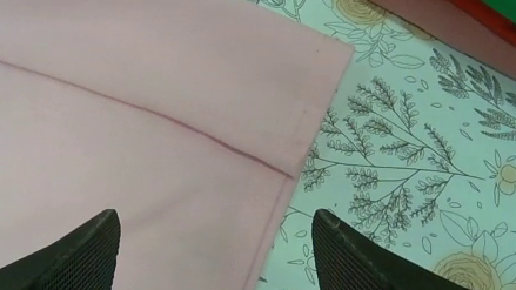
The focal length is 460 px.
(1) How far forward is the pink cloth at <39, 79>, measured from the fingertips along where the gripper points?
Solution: 132 mm more.
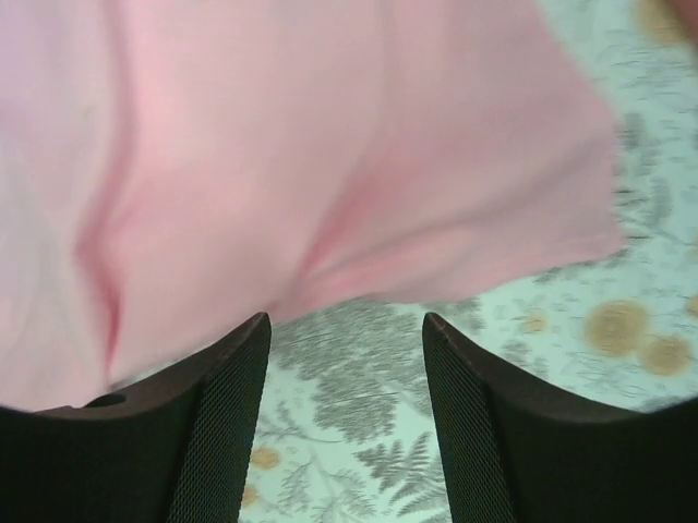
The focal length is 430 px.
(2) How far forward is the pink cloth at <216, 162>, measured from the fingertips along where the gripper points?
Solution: 120 mm more.
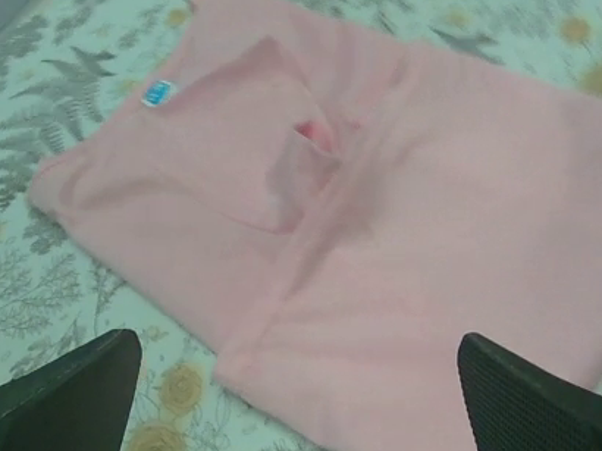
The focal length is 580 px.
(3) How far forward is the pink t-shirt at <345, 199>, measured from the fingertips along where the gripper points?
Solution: 197 mm more.
